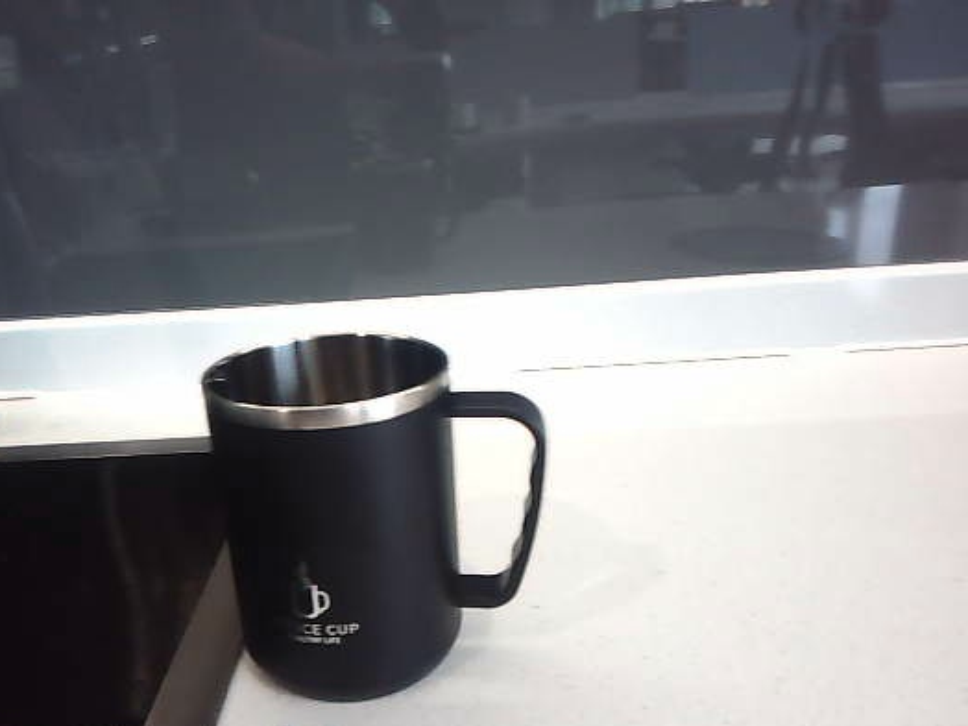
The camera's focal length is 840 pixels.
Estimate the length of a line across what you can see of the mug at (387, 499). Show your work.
Actual span ≈ 12.6 cm
Edge pixels: (361, 336), (417, 678)
Span in pixels = √((417 − 361)² + (678 − 336)²) = 347 px
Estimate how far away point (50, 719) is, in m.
0.549
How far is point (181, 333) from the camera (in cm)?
60.4
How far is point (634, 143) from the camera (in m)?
0.568
